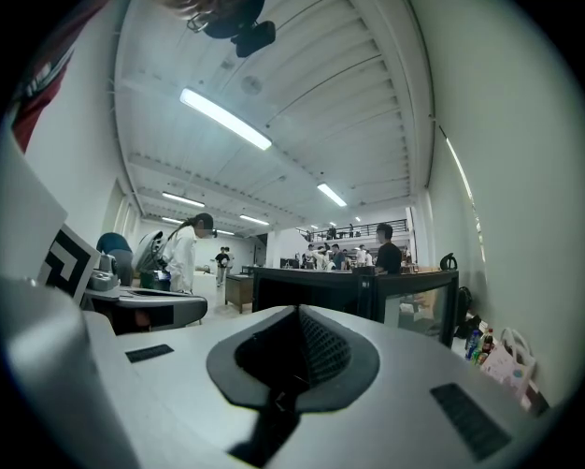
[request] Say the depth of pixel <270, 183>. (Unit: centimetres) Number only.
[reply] 332
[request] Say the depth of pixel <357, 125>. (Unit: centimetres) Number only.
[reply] 163
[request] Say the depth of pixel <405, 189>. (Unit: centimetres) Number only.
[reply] 305
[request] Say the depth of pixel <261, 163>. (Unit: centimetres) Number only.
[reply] 262
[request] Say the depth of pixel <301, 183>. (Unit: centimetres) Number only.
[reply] 329
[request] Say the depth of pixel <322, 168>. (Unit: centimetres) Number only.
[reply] 269
